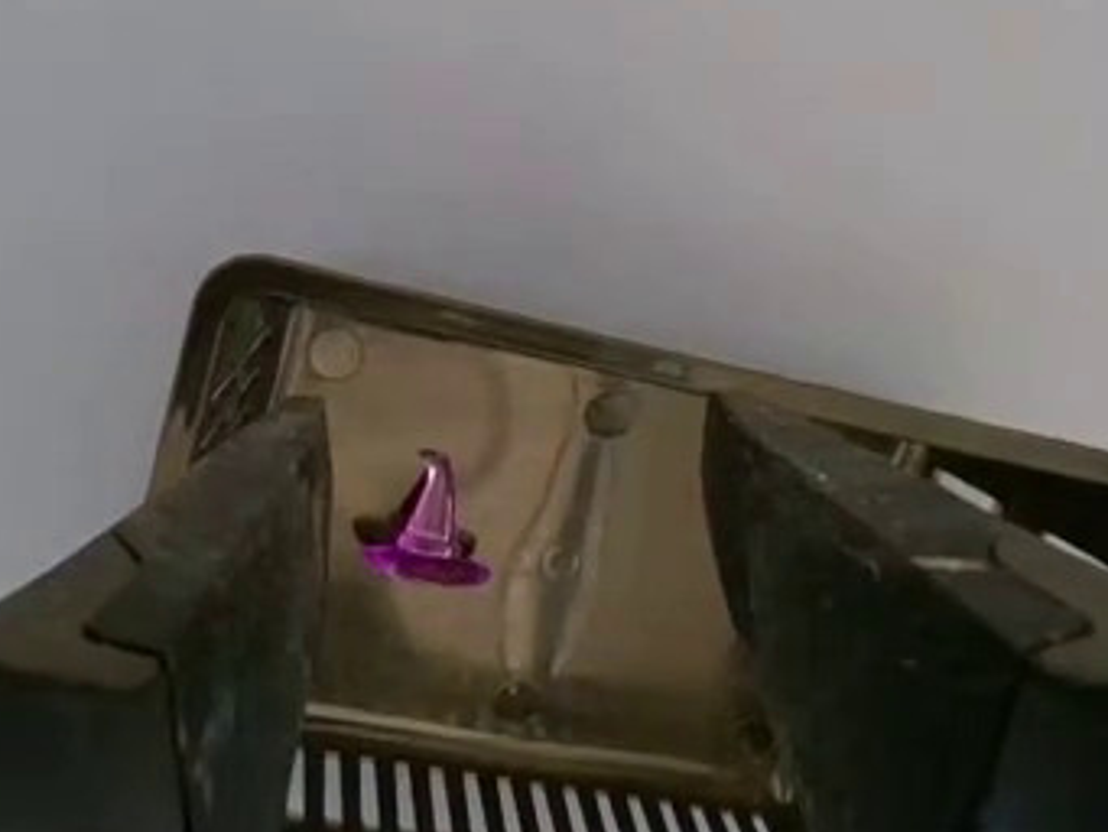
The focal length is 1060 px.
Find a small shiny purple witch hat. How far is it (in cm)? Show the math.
Pixel: (420, 547)
Edge pixels: (365, 546), (454, 516)
Size in the image = √((454 − 365)² + (546 − 516)²) = 94 px
Actual size ≈ 1.7 cm
Distance = focal length × actual size / size in the image = 1060 × 1.7 / 94 = 19.2 cm
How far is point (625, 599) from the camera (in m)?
0.20
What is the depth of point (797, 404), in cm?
13.9
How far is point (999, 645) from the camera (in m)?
0.06
